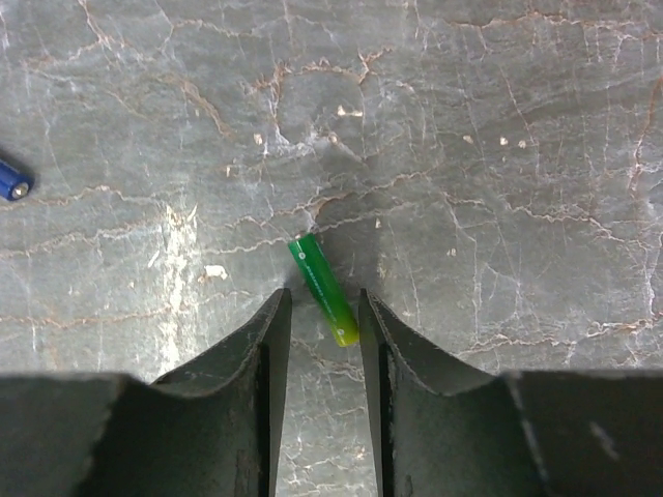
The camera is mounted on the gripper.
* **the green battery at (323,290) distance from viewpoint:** 147 mm
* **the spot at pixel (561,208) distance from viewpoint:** 153 mm
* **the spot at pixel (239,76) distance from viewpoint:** 143 mm
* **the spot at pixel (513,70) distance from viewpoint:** 146 mm
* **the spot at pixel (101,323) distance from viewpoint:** 152 mm
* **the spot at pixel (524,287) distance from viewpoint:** 156 mm
